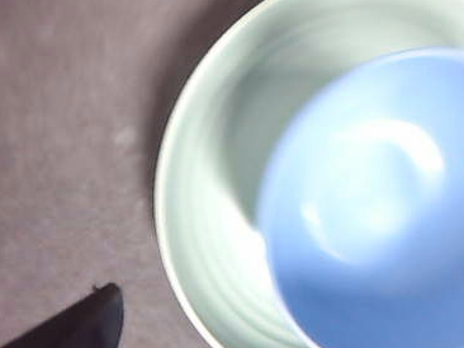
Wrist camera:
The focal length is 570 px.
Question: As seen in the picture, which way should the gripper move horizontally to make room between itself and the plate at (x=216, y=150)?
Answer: Right

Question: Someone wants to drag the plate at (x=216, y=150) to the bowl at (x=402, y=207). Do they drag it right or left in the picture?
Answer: Right

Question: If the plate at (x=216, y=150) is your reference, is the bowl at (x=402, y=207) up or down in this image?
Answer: Down

